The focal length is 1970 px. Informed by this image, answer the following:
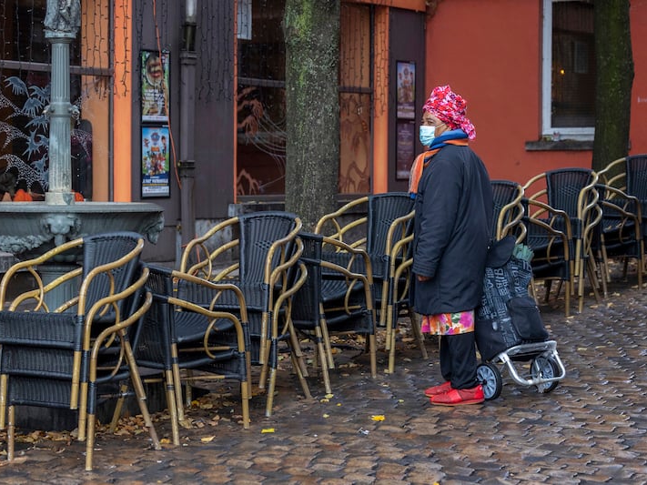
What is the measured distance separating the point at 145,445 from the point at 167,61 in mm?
12469

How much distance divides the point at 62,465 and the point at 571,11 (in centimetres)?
1971

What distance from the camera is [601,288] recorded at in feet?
60.6

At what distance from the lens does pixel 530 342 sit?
11.4 m

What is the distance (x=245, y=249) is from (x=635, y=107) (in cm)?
1556

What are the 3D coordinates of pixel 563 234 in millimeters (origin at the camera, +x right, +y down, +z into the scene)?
(1955, -67, 16004)

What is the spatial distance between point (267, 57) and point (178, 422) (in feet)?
47.0

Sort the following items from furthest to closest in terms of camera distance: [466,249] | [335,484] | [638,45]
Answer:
[638,45]
[466,249]
[335,484]

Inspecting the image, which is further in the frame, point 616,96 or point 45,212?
point 616,96

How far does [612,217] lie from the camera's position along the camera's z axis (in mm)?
18320

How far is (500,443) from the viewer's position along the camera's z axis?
9630 mm

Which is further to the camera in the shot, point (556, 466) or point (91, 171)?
point (91, 171)

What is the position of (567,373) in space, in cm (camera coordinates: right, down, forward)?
(156, 84, 1257)

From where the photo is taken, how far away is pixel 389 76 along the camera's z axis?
27.4m

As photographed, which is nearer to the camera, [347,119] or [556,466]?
[556,466]

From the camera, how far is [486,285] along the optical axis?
11313 mm

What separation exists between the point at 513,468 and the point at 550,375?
283 cm

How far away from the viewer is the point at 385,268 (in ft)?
42.8

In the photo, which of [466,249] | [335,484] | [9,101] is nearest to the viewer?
[335,484]

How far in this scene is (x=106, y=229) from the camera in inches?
455

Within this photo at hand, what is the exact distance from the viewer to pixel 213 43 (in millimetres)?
22696

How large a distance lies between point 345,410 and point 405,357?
113 inches

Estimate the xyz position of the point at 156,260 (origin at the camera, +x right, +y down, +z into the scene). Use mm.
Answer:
(-1839, 201, 21697)
